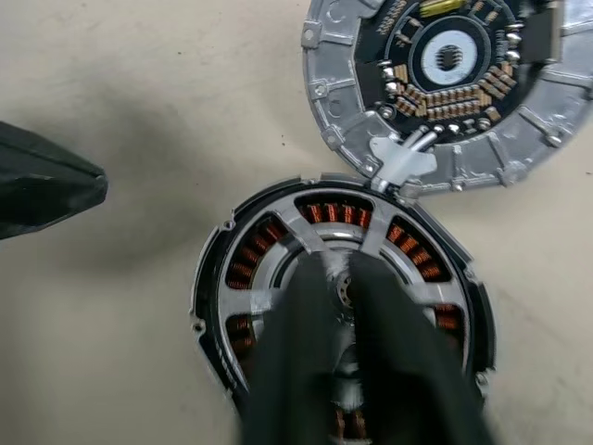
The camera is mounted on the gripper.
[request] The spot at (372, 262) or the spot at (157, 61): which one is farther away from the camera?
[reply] The spot at (157, 61).
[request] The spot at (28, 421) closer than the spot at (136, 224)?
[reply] Yep.
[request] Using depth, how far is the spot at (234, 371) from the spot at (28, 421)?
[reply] Approx. 6.6 cm.
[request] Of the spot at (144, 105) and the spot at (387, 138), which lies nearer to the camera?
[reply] The spot at (387, 138).
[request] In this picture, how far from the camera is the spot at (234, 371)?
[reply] Approx. 9.9 cm.
